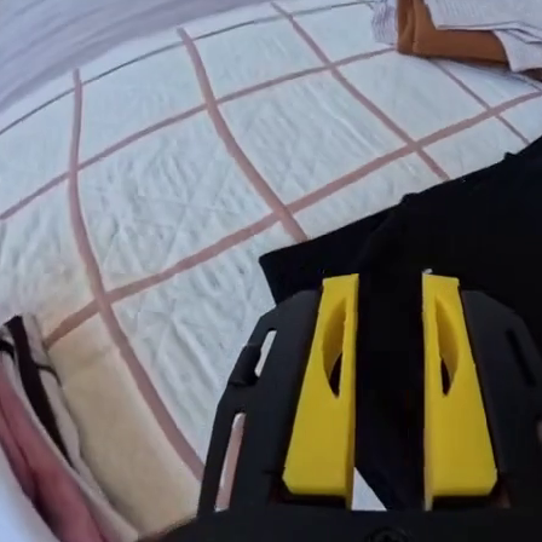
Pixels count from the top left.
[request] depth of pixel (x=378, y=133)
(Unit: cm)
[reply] 35.7
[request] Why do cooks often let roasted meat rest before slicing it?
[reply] Resting helps the meat hold on to more of its juices when it is cut.
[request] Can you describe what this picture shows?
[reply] A gripper with two yellow fingers is held over a black cloth on a white bedspread with a grid pattern, with other fabric items near the edges.
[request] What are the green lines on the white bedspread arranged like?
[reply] The lines are pinkish rather than green, and they cross to form a grid.
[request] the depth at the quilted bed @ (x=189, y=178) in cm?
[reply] 33.8
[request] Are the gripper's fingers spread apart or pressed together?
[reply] They are spread apart, with a gap between them.
